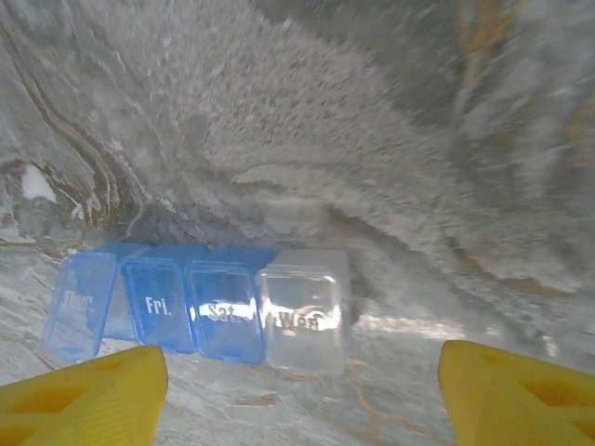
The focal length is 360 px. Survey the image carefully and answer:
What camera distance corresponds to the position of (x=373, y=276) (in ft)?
0.433

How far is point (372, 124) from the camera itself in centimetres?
11.8

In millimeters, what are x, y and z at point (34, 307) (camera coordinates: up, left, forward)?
(-47, 149, 203)

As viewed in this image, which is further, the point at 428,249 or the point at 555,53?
the point at 428,249

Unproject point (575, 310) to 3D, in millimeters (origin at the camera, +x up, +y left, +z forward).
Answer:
(-28, -87, 113)

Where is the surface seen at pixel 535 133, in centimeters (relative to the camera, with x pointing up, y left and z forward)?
(2.6, -6.8, 10.4)

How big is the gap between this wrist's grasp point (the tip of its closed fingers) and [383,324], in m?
0.053

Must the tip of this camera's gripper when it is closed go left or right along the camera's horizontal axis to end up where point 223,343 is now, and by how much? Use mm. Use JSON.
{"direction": "left", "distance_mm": 29}

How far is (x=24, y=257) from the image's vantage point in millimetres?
194

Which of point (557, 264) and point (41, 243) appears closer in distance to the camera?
point (557, 264)

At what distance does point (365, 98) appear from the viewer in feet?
0.381

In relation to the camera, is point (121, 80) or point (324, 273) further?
point (121, 80)

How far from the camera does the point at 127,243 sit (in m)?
0.163

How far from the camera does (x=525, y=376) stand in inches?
2.78

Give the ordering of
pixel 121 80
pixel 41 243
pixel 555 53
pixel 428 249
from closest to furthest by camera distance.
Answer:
1. pixel 555 53
2. pixel 428 249
3. pixel 121 80
4. pixel 41 243

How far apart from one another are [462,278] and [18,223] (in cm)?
21.3

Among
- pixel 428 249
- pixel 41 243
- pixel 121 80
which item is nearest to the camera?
pixel 428 249

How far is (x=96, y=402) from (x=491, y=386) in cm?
7.4

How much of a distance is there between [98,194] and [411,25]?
14.5 cm

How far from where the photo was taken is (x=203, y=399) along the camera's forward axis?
17.9cm

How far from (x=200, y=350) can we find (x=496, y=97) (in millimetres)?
132

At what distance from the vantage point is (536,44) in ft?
0.321

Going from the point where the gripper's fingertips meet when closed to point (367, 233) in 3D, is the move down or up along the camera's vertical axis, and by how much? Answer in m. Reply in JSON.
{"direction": "up", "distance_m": 0.032}

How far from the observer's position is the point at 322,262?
4.78 inches

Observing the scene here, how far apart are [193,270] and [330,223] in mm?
52

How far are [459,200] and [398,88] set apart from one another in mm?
40

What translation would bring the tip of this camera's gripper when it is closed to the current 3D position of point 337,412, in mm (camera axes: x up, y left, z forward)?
(-45, -15, 61)
